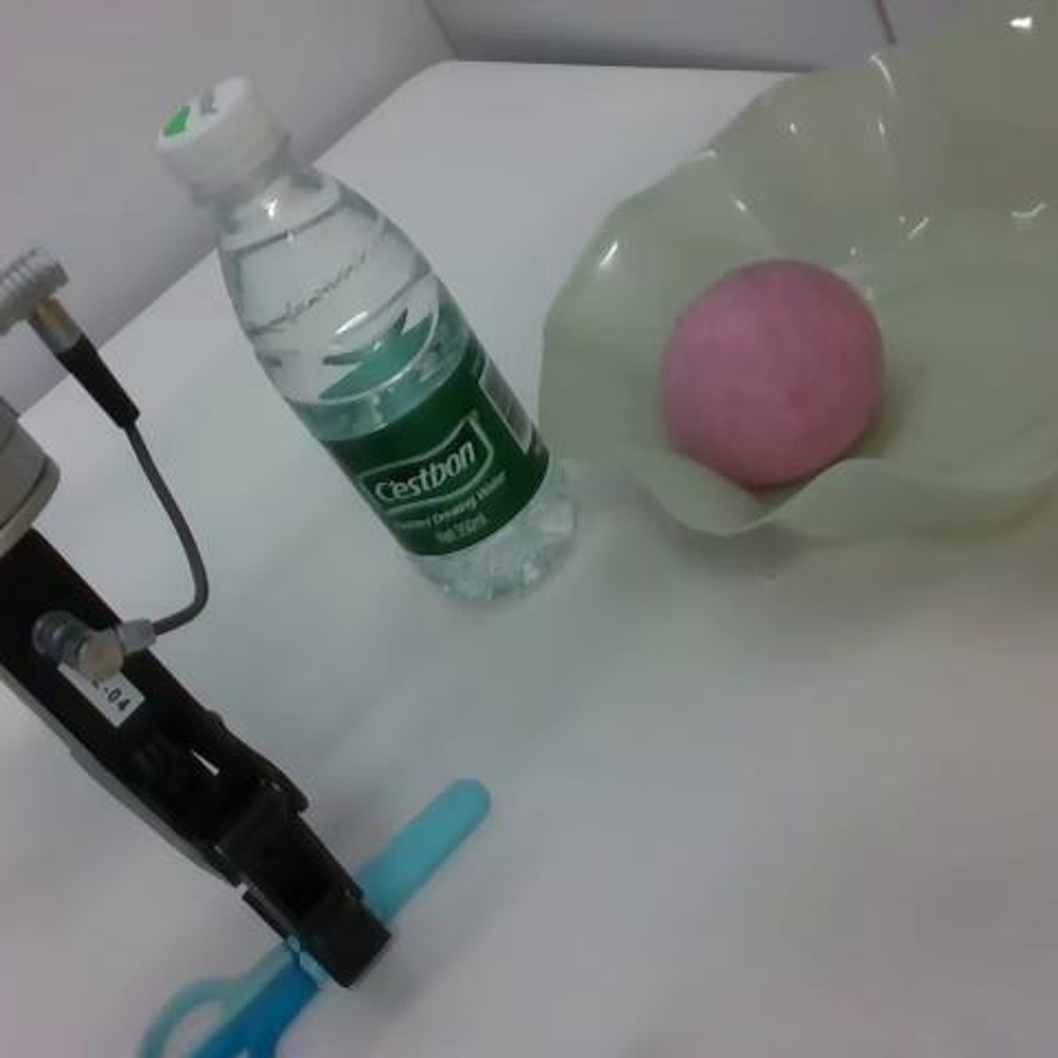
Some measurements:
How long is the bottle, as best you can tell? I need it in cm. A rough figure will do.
18
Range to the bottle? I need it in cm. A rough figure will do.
38
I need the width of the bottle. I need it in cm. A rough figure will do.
6
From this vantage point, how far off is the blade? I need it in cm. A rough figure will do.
38
